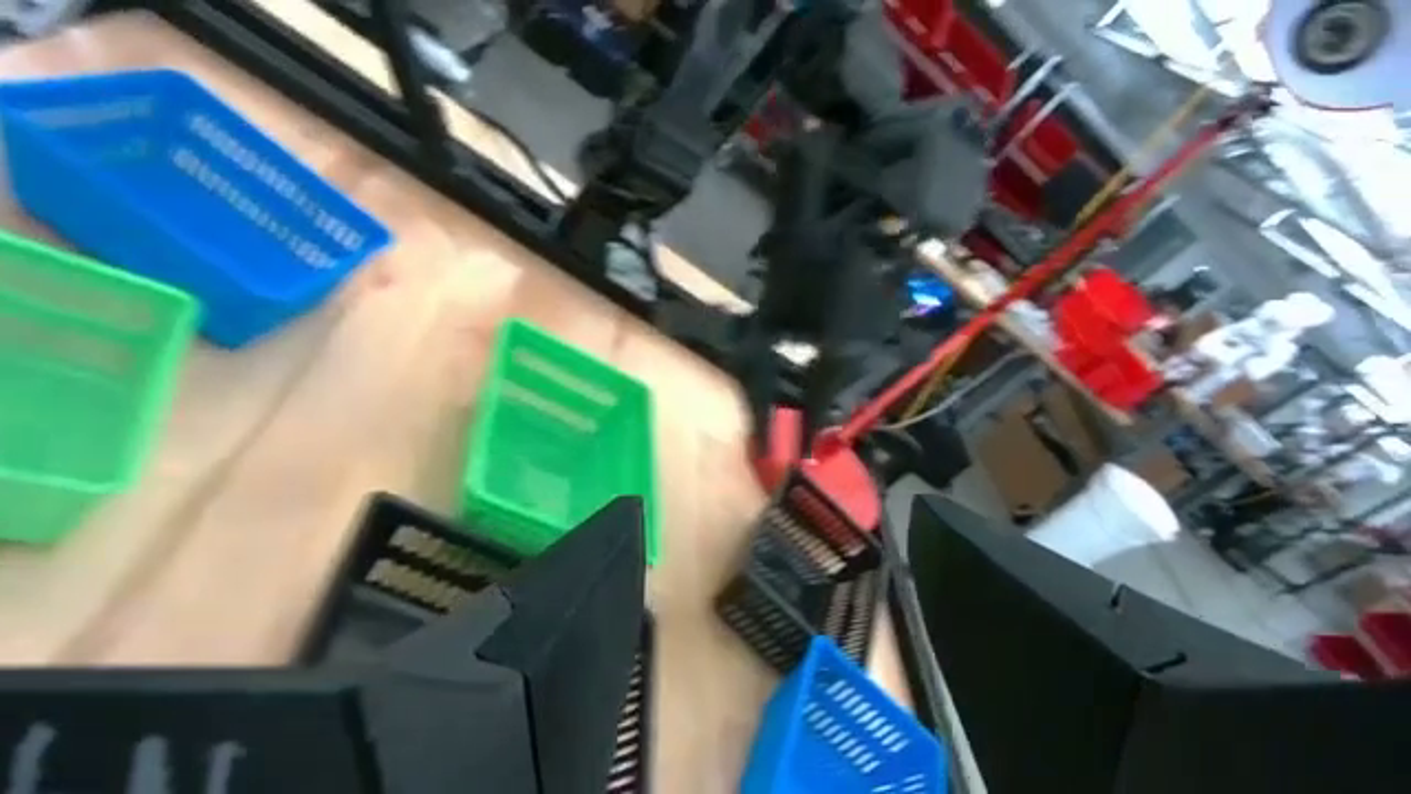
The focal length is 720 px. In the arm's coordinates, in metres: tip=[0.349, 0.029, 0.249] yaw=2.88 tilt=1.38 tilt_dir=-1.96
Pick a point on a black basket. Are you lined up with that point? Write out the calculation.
Black basket: pixel (419, 565)
Where the gripper would land, going straight down: below the picture
Error right in the picture ≈ -0.020 m
Error up in the picture ≈ 0.150 m
Picture right, in the arm's axes = (cos(yaw), sin(yaw)) = (cos(2.88), sin(2.88)) = (-0.966, 0.259)
Picture up, in the arm's axes = (-sin(yaw), cos(yaw)) = (-0.259, -0.966)
Move = error right × picture right + error up × picture up = -0.020 × (-0.966, 0.259) + 0.150 × (-0.259, -0.966) = (-0.020, -0.150) m
Target = tip + move = (0.349, 0.029) + (-0.020, -0.150) = (0.329, -0.121) m
Distance to move = √((-0.020)² + (-0.150)²) = 0.151 m
Lined up (within 0.02 m)? 0.151 ≥ 0.02, so no
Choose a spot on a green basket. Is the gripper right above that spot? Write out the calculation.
Green basket: pixel (95, 323)
Where the gripper would land, going straight down: below the picture
Error right in the picture ≈ -0.188 m
Error up in the picture ≈ 0.188 m
Picture right, in the arm's axes = (cos(yaw), sin(yaw)) = (cos(2.88), sin(2.88)) = (-0.966, 0.259)
Picture up, in the arm's axes = (-sin(yaw), cos(yaw)) = (-0.259, -0.966)
Move = error right × picture right + error up × picture up = -0.188 × (-0.966, 0.259) + 0.188 × (-0.259, -0.966) = (0.133, -0.230) m
Target = tip + move = (0.349, 0.029) + (0.133, -0.230) = (0.482, -0.201) m
Distance to move = √(0.133² + (-0.230)²) = 0.266 m
Lined up (within 0.02 m)? 0.266 ≥ 0.02, so no
